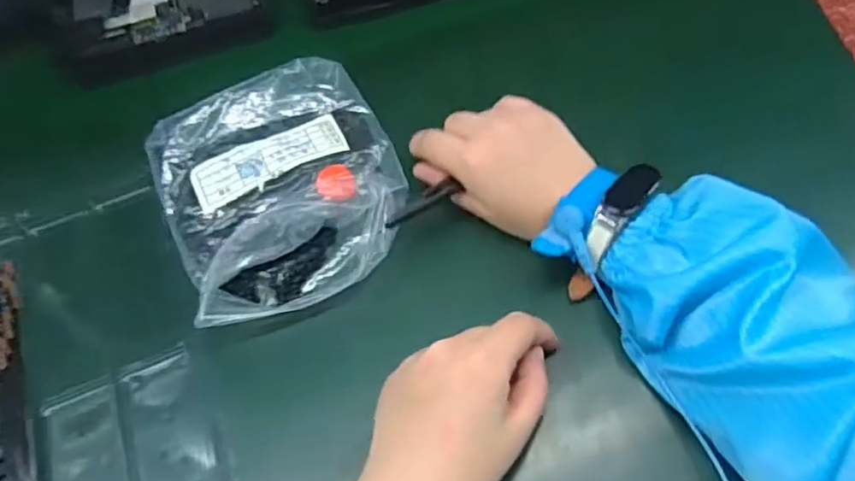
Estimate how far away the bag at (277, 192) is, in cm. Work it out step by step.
Edge pixels: (172, 238), (393, 145)
True size ≈ 15.1 cm
Apparent size = √((393 - 172)² + (238 - 145)²) = 240 px
Focal length ≈ 670 px
Distance = focal length × true size / apparent size = 670 × 15.1 / 240 = 42.2 cm
